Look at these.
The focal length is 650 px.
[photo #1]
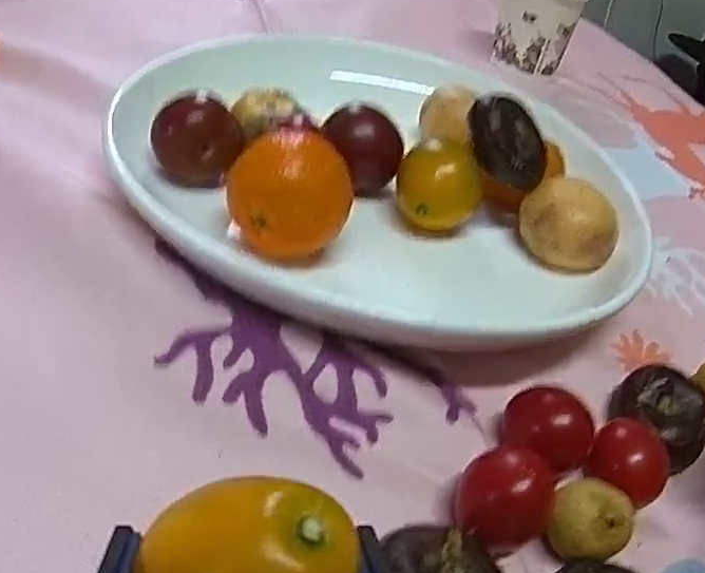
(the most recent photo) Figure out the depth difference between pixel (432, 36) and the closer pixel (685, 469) 28 cm
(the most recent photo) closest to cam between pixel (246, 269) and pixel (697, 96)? pixel (246, 269)
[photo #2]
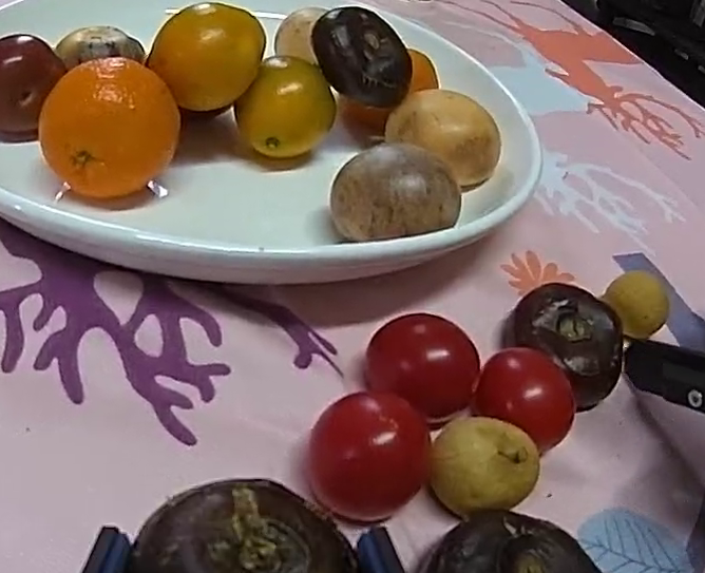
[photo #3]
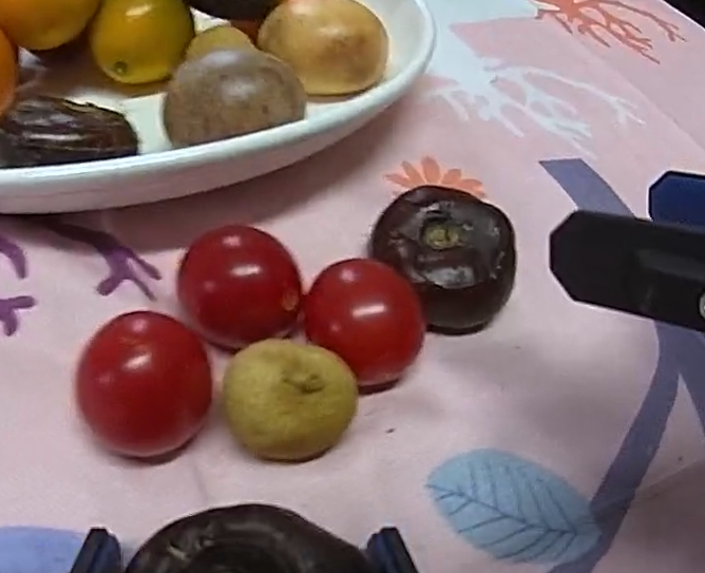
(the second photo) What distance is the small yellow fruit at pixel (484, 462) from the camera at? 15 cm
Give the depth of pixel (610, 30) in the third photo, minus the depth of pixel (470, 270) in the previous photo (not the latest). 10 cm
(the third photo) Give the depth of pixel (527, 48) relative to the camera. 30 cm
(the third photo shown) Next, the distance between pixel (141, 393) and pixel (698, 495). 14 cm
